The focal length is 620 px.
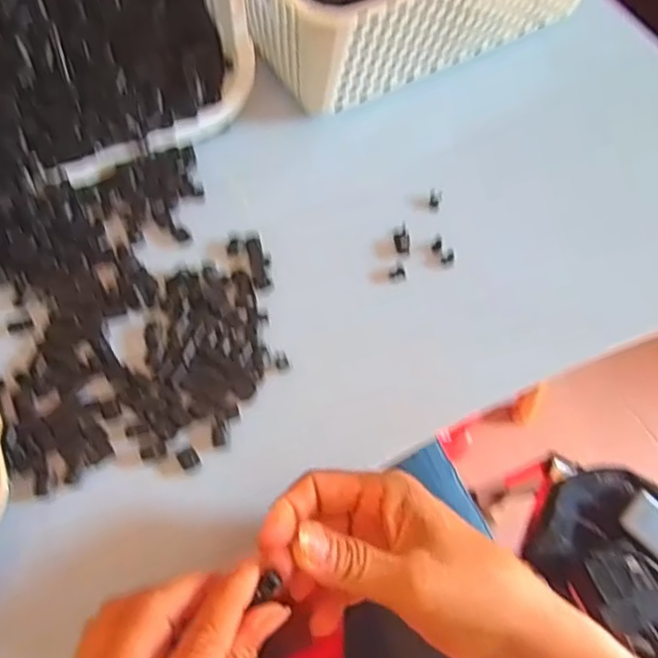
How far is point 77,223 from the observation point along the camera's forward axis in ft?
1.336

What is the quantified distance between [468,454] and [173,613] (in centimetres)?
86.0

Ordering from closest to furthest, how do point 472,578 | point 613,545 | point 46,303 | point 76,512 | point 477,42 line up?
point 472,578
point 76,512
point 46,303
point 477,42
point 613,545

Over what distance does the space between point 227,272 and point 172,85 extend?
139 mm

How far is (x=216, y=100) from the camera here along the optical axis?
439mm

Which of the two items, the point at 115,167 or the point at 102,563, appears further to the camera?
the point at 115,167

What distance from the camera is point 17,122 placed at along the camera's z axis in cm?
37.9

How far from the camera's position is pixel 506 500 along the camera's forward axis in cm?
100.0

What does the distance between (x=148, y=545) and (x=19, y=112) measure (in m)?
0.282

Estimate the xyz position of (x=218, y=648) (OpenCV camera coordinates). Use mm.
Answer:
(-44, 122, 249)

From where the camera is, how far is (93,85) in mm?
392

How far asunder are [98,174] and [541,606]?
36.7cm

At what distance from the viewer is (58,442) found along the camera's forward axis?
0.356 meters

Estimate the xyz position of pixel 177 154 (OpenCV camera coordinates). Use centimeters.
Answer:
(-11.2, -12.9, 43.7)

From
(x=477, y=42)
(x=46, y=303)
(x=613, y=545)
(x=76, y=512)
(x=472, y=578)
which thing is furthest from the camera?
(x=613, y=545)

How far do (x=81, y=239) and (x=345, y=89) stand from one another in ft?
0.725

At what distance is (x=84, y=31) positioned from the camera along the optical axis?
382mm

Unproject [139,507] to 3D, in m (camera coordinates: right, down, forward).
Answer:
(-0.110, 0.101, 0.357)

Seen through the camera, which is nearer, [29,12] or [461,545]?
[461,545]

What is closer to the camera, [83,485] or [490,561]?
[490,561]

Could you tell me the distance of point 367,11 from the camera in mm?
384

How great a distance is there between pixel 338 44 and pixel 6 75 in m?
0.217

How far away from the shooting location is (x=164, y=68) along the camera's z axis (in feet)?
1.343
